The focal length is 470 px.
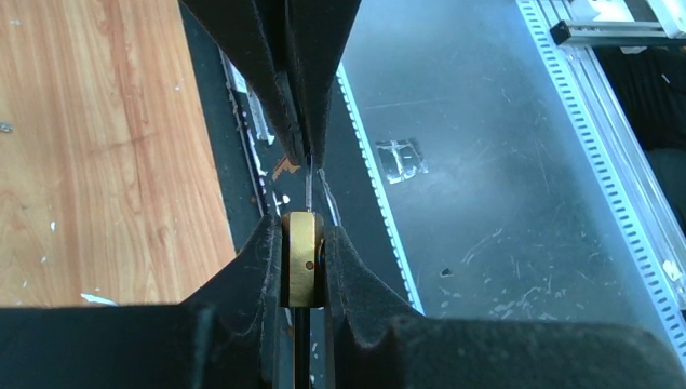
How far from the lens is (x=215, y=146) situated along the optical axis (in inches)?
17.36

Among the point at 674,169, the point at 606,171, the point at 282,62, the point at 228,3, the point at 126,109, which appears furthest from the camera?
the point at 674,169

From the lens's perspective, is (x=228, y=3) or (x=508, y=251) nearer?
(x=228, y=3)

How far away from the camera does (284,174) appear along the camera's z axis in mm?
450

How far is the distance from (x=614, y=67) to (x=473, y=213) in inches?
19.72

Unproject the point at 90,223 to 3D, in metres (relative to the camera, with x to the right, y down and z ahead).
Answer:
(-0.203, 0.023, 0.359)

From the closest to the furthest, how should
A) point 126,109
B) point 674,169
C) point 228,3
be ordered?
point 228,3, point 126,109, point 674,169

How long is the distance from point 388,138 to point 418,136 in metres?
0.042

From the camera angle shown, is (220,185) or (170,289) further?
(220,185)

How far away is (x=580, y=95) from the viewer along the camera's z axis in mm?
694

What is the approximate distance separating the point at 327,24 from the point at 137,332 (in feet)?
0.253

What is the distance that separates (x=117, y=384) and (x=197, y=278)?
372mm

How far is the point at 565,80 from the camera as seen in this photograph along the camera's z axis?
2.267 feet

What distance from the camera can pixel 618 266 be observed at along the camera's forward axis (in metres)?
0.608

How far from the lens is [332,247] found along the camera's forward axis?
0.119 meters

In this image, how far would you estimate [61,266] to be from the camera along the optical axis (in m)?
0.340

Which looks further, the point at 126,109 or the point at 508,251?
the point at 508,251

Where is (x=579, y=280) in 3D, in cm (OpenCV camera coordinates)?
(27.5, 10.0, 57.0)

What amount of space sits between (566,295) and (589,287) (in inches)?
1.57

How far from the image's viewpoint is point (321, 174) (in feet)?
1.508

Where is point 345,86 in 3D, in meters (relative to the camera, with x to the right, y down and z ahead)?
(0.001, -0.119, 0.512)

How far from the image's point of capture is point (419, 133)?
53.6cm
